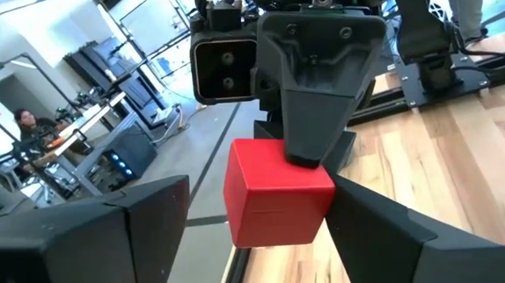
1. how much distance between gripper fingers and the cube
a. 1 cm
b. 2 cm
b.
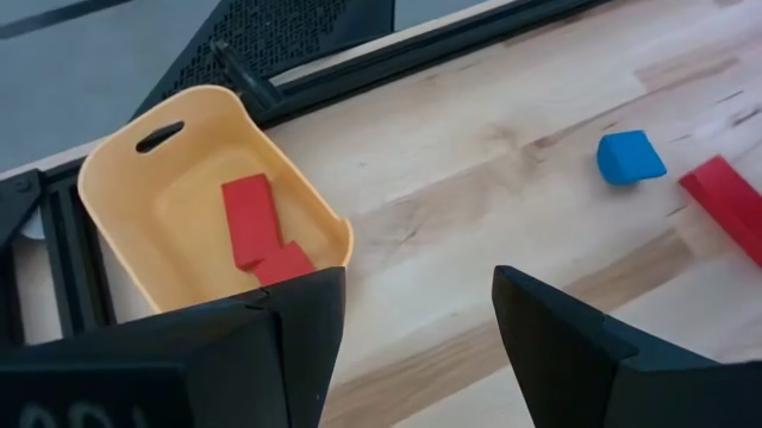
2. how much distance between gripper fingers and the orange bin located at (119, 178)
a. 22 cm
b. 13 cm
a.
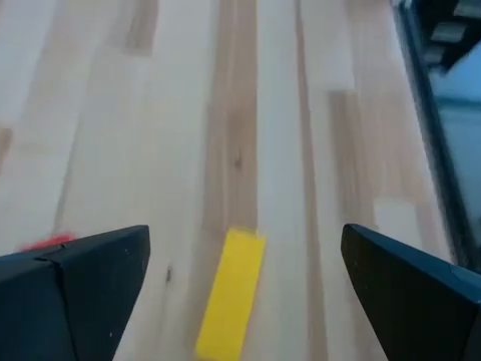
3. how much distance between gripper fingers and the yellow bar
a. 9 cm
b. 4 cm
a.
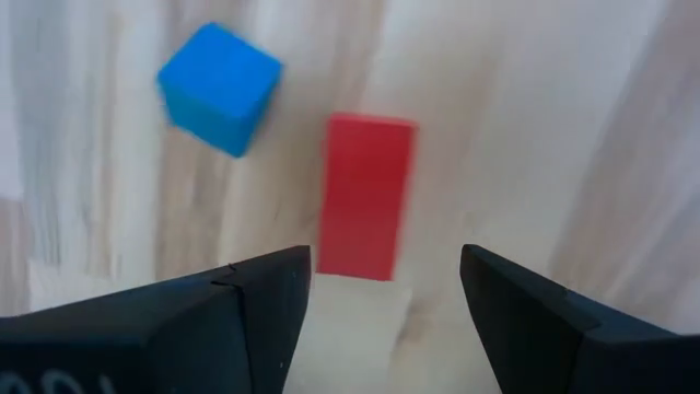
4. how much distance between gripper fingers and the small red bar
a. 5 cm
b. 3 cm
b.
